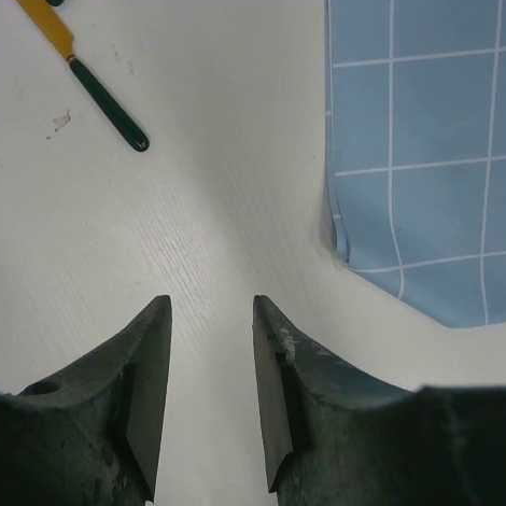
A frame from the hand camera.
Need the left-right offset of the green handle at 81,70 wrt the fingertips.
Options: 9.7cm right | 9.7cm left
9.7cm left
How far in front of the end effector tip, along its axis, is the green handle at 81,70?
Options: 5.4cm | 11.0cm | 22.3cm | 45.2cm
22.3cm
